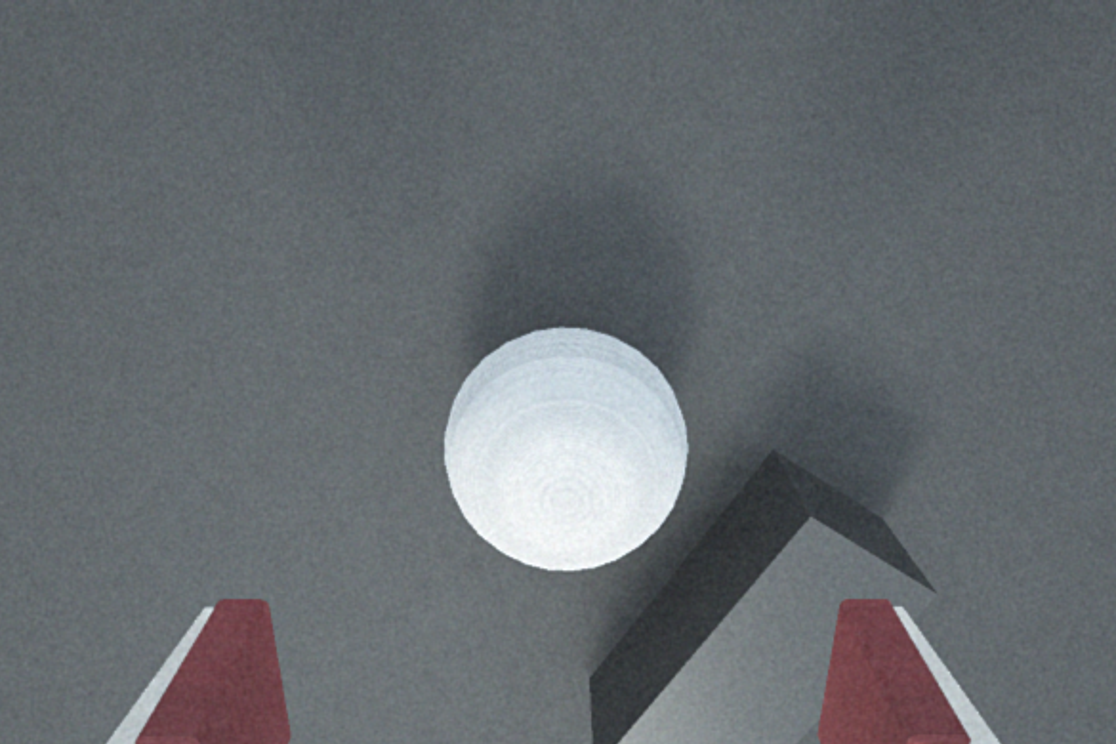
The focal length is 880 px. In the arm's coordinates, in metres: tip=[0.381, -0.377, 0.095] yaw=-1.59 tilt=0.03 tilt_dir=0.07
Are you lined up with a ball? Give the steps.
Ball: pixel (565, 449)
Where the gripper would land: (556, 549)
Gap right in the image ≈ 0.002 m
Gap up in the image ≈ 0.018 m
Image right, in the arm's axes = (cos(yaw), sin(yaw)) = (cos(-1.59), sin(-1.59)) = (-0.019, -1.000)
Image up, in the arm's axes = (-sin(yaw), cos(yaw)) = (1.000, -0.019)
Move = gap right × image right + gap up × image up = 0.002 × (-0.019, -1.000) + 0.018 × (1.000, -0.019) = (0.018, -0.002) m
Target = tip + move = (0.381, -0.377) + (0.018, -0.002) = (0.399, -0.379) m
Length of the move = √(0.018² + (-0.002)²) = 0.018 m
Lined up (within 0.02 m)? 0.018 < 0.02, so yes
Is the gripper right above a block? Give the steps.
Block: pixel (743, 643)
Where the gripper would land: (556, 549)
Gap right in the image ≈ 0.036 m
Gap up in the image ≈ -0.027 m
Image right, in the arm's axes = (cos(yaw), sin(yaw)) = (cos(-1.59), sin(-1.59)) = (-0.019, -1.000)
Image up, in the arm's axes = (-sin(yaw), cos(yaw)) = (1.000, -0.019)
Move = gap right × image right + gap up × image up = 0.036 × (-0.019, -1.000) + (-0.027) × (1.000, -0.019) = (-0.028, -0.035) m
Target = tip + move = (0.381, -0.377) + (-0.028, -0.035) = (0.353, -0.412) m
Length of the move = √((-0.028)² + (-0.035)²) = 0.045 m
Lined up (within 0.02 m)? 0.045 ≥ 0.02, so no
